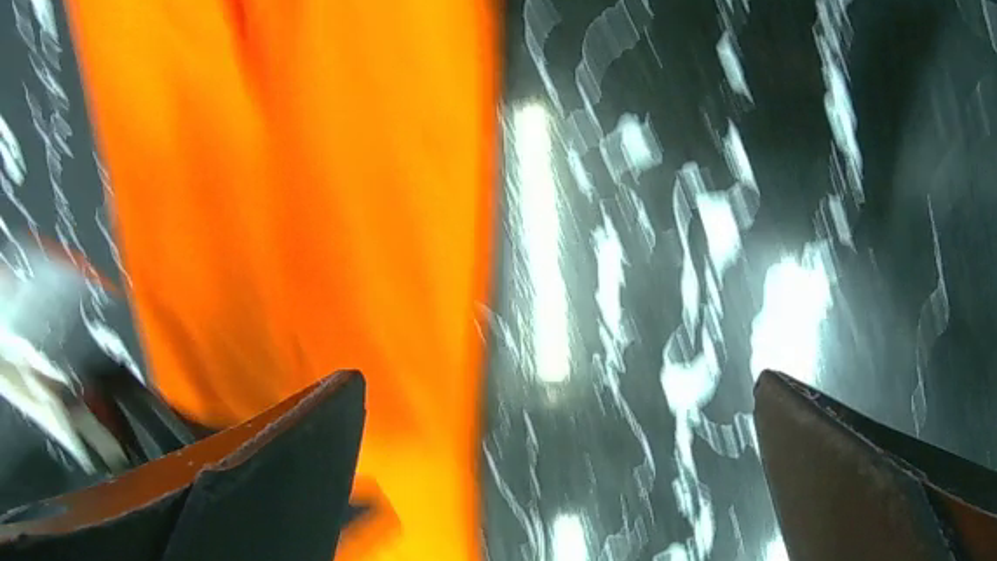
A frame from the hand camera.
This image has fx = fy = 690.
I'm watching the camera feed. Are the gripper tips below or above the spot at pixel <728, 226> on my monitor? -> Below.
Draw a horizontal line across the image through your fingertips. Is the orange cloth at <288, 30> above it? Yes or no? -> Yes.
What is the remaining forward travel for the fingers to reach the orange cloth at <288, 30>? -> ~20.0 centimetres.
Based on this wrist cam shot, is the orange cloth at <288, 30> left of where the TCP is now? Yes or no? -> Yes.
